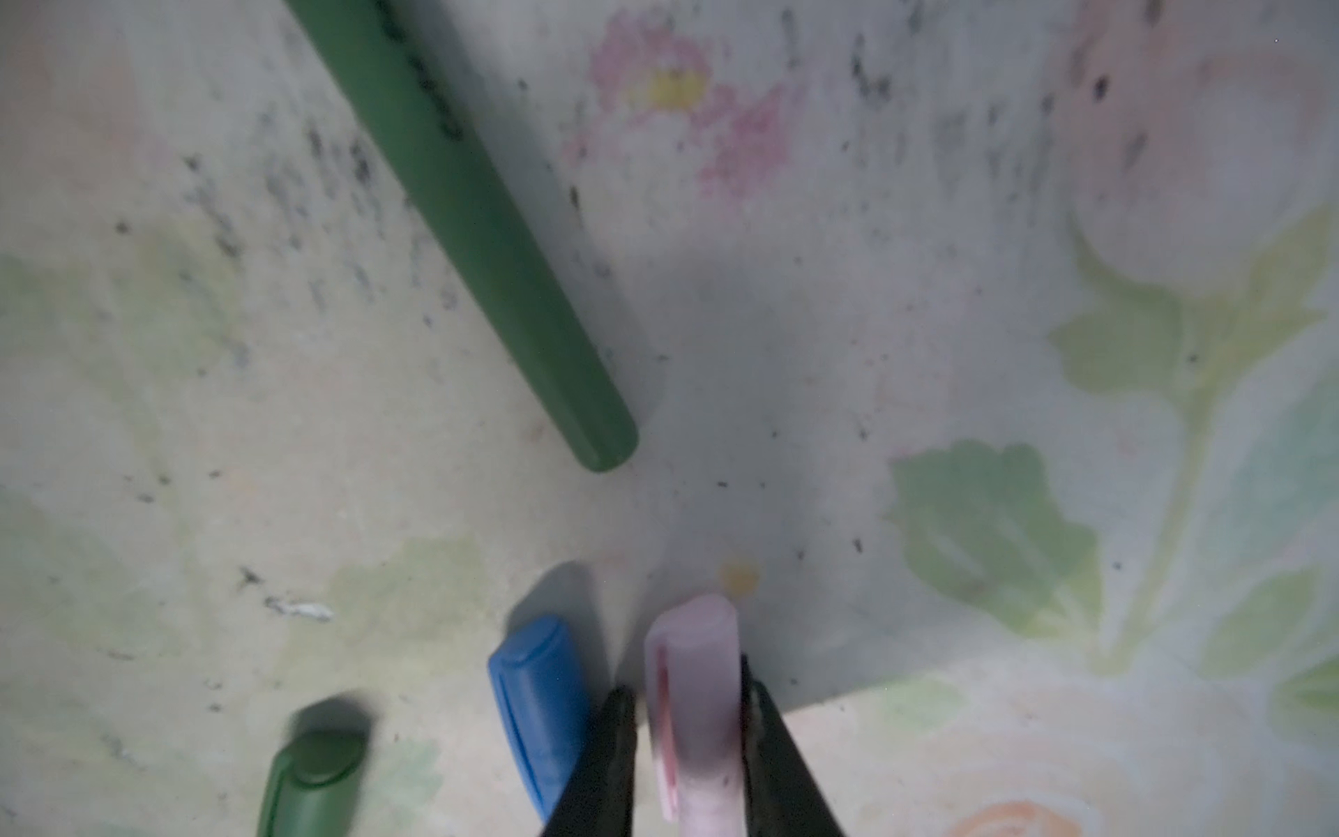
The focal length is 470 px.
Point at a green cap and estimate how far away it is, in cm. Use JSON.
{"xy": [309, 803], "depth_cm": 8.8}
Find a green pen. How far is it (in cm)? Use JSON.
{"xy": [406, 109], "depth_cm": 5.4}
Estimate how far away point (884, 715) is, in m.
0.098
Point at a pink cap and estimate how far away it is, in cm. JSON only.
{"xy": [694, 632], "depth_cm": 8.3}
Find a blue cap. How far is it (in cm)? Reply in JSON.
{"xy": [541, 695], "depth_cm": 8.2}
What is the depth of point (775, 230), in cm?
6.7
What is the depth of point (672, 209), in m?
0.066
